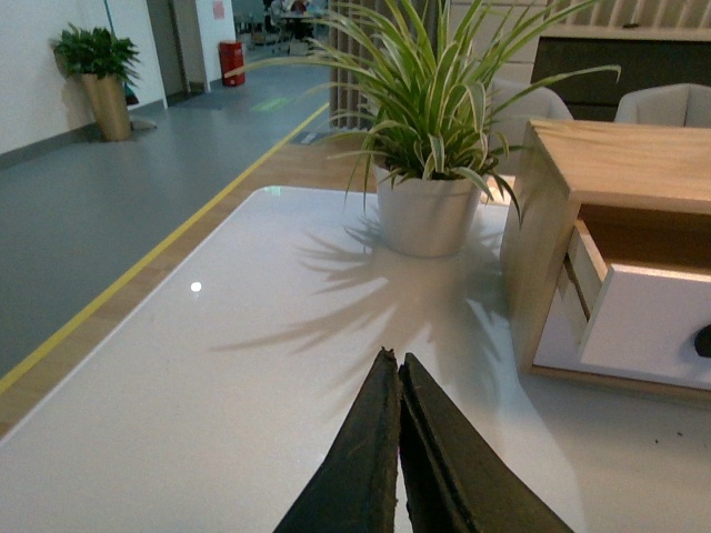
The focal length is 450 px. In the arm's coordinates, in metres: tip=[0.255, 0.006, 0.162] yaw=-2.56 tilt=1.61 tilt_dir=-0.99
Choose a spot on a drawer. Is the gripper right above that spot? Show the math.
Drawer: at (649, 322)
Going straight down, the gripper lands: below the image
Offset right in the image ≈ 0.186 m
Offset up in the image ≈ 0.157 m
Image right, in the arm's axes = (cos(yaw), sin(yaw)) = (cos(-2.56), sin(-2.56)) = (-0.836, -0.549)
Image up, in the arm's axes = (-sin(yaw), cos(yaw)) = (0.549, -0.836)
Move = offset right · image right + offset up · image up = 0.186 · (-0.836, -0.549) + 0.157 · (0.549, -0.836) = (-0.069, -0.233) m
Goal = tip + move = (0.255, 0.006) + (-0.069, -0.233) = (0.186, -0.227) m
Distance to move = √((-0.069)² + (-0.233)²) = 0.243 m
Lined up (within 0.02 m)? 0.243 ≥ 0.02, so no
